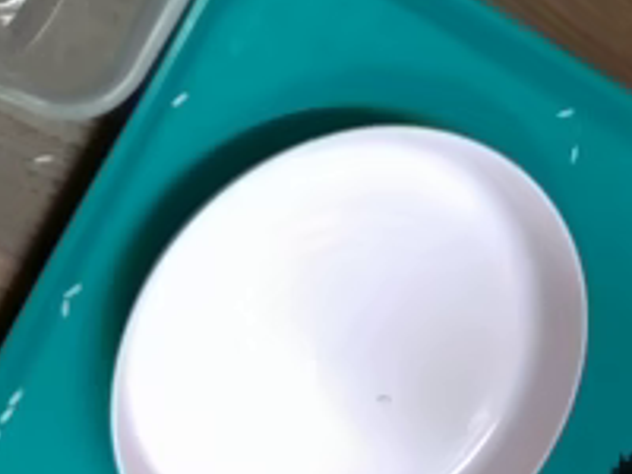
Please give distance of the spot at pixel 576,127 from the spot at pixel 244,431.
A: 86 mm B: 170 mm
B: 170 mm
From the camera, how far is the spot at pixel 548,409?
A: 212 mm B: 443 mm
B: 443 mm
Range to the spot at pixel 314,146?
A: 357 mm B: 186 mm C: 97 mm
A: 357 mm
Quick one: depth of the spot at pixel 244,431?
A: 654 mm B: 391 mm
B: 391 mm
